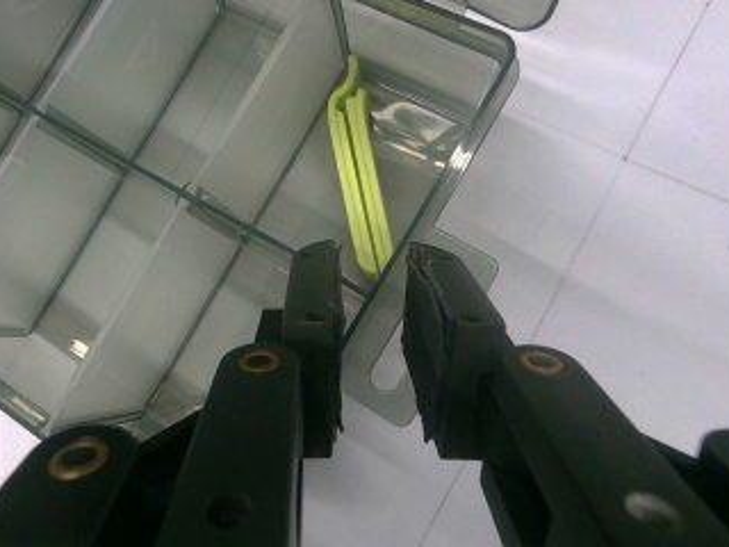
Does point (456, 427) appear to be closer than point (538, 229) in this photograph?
Yes

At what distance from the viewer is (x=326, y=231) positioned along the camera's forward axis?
0.148m

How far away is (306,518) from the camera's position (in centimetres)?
13.7

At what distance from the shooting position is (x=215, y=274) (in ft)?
0.470

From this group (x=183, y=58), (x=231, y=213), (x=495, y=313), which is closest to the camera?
(x=495, y=313)

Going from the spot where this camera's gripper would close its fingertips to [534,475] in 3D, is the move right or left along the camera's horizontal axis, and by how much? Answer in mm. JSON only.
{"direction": "right", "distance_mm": 18}

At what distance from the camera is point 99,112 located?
0.448 feet

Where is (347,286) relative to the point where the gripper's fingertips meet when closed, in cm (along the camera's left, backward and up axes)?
(0.6, -3.2, 0.3)

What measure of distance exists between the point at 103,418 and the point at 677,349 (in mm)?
153

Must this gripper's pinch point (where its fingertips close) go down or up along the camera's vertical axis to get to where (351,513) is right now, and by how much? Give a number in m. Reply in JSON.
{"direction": "down", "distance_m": 0.060}

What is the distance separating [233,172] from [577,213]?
9.6cm

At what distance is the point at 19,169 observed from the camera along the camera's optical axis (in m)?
0.122

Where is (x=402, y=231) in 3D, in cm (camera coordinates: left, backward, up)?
(-1.1, -14.6, 1.2)

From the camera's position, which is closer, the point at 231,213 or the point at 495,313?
the point at 495,313

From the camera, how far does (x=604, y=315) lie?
139 mm

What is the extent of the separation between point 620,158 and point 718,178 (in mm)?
25

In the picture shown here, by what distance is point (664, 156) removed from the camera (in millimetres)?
144

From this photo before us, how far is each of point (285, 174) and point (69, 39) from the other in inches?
3.79

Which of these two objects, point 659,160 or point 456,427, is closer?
point 456,427

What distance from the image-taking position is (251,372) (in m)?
0.068

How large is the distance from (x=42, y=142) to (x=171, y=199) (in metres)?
0.040

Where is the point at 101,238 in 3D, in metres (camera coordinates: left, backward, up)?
(0.085, -0.155, 0.011)

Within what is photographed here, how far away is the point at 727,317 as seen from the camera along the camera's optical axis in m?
0.136

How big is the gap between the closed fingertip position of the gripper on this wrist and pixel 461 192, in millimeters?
54

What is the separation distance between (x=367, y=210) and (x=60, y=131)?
0.084 meters

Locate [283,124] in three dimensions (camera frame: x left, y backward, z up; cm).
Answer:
(2.3, -13.6, 4.1)

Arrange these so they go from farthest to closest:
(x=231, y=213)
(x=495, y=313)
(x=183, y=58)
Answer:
1. (x=183, y=58)
2. (x=231, y=213)
3. (x=495, y=313)
